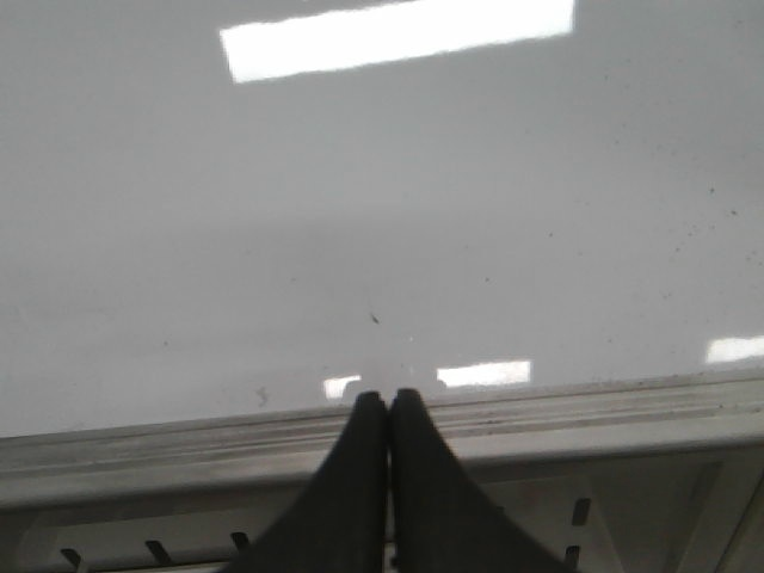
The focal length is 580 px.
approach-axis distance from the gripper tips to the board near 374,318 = 7.4 cm.
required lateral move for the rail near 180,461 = Left.
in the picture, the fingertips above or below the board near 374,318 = Below.
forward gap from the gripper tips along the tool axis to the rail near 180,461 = 4.9 cm.
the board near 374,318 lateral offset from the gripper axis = Left 0.4 cm.
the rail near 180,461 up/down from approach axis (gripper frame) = Down 4.4 cm.
